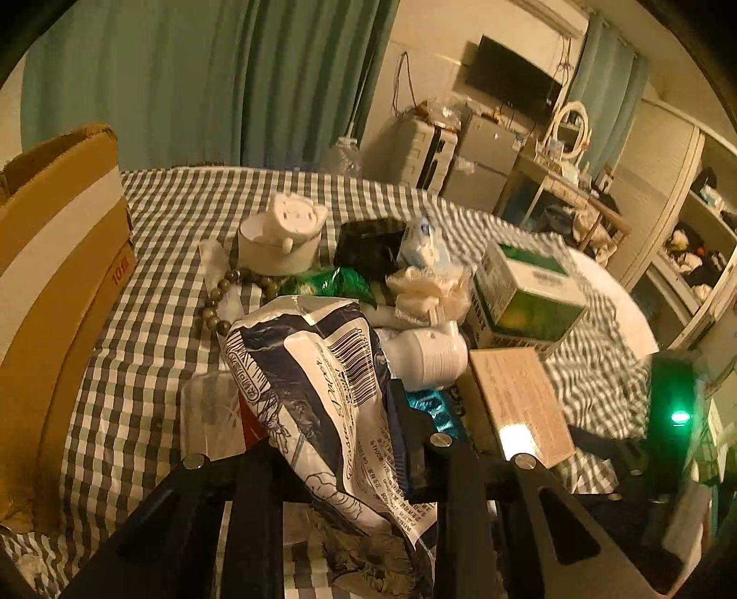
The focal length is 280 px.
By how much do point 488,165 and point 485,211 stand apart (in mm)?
324

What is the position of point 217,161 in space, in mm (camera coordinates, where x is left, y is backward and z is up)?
(902, -1477, 994)

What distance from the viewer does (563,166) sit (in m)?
1.416

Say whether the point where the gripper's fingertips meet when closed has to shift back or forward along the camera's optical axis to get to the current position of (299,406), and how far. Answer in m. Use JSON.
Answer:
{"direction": "back", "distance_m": 0.059}

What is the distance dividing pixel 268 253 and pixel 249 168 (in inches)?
9.09

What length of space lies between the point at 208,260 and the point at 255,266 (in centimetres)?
5.5

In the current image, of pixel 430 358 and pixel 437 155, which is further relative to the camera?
pixel 437 155

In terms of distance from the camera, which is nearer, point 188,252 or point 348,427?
point 348,427

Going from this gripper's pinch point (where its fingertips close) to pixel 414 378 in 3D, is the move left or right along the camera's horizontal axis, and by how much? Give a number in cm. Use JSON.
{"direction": "right", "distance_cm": 3.7}

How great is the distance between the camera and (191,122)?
1.017 metres

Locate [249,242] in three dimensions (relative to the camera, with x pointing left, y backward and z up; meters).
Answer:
(0.092, -0.228, 0.063)

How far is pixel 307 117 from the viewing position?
1.523m

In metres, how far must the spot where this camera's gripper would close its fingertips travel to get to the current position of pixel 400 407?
0.040

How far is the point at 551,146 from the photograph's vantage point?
4.634 feet

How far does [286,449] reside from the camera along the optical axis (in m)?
0.067

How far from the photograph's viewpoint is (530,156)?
1459mm

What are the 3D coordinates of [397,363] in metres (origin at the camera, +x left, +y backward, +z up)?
(-0.026, -0.178, -0.031)

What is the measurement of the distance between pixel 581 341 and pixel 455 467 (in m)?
0.359

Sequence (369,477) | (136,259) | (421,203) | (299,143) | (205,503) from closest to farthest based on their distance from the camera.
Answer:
(205,503), (369,477), (136,259), (421,203), (299,143)

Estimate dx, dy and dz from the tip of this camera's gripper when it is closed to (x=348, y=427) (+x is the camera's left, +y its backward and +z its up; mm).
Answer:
(3, 47, 0)

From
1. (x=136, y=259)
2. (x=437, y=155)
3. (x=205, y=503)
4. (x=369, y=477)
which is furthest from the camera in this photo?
(x=437, y=155)

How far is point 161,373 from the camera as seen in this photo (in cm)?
16.5

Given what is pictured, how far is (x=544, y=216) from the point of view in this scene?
4.564 feet

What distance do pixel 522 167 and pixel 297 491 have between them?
2.185 m

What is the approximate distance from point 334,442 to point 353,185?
0.375 m

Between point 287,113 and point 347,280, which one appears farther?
point 287,113

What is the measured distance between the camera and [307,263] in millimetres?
249
